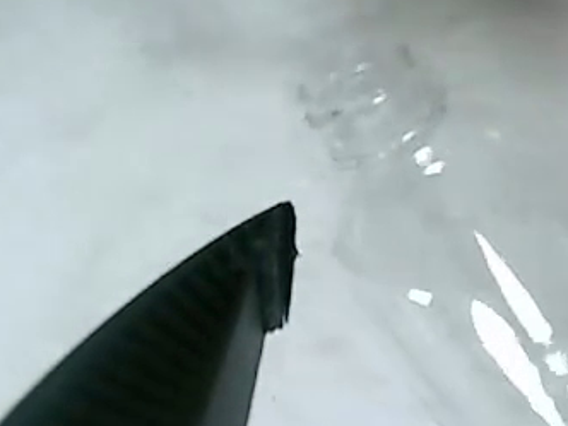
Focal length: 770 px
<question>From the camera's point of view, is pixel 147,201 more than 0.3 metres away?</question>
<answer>No.</answer>
